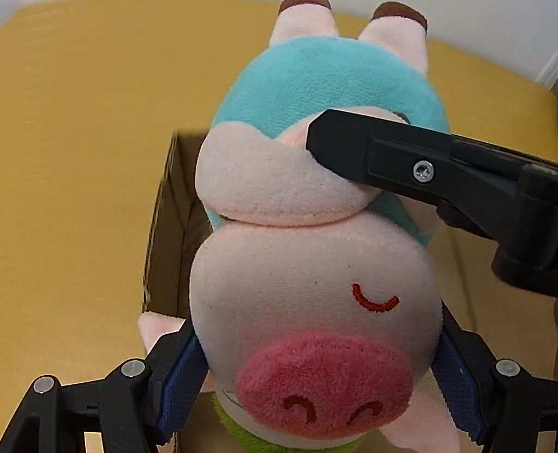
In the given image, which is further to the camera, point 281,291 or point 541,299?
point 541,299

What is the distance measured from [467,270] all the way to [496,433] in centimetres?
26.4

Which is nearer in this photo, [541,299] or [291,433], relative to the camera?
[291,433]

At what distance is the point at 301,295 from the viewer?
0.080m

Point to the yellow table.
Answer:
(23, 172)

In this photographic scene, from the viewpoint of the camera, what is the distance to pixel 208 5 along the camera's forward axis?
46.7 cm

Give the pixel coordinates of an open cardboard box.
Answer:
[169, 228]

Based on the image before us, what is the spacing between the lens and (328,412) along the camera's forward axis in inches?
3.05

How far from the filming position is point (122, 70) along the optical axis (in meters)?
0.350

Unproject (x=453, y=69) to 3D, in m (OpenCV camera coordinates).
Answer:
(0.313, -0.288, 0.503)

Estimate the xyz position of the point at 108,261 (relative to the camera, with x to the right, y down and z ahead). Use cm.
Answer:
(-13.3, 2.8, 23.5)

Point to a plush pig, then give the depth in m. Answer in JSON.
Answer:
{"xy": [305, 288], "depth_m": 0.080}

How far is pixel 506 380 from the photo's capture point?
0.062 meters

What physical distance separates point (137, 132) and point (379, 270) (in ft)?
0.974

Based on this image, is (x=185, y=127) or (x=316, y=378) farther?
(x=185, y=127)

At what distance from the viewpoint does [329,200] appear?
0.280ft

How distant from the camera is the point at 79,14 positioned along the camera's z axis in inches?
16.33

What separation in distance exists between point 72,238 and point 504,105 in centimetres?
66.6

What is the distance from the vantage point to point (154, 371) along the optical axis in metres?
0.078

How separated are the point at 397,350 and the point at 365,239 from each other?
0.031 metres
